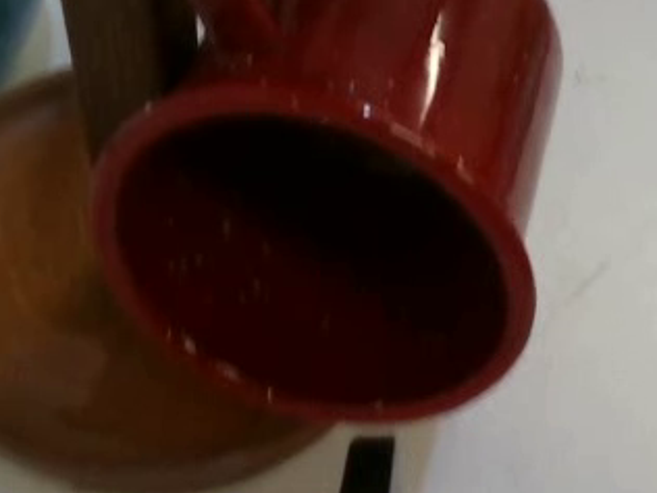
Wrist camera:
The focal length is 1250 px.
1. Of the point at (421,82) and the point at (190,327), which lies nearer to the camera?
The point at (421,82).
2. Is the point at (213,377) more distant from the camera than 44cm? Reply YES or NO.
NO.
3. Verify: the point at (82,240) has smaller depth from the camera than the point at (113,194). Reply YES or NO.
NO.
4. Checking: how far is the point at (369,28) from my camera right now (cm)?
26.2cm.
5. How far do you reckon the point at (190,327) is from the point at (113,194) (cm)?
4.5cm.
6. depth from camera for the point at (213,425)
(Unit: cm)
34.0cm.
7. What is the true 3D distance from the point at (82,240) to the point at (369,28) (cm)?
14.6cm.
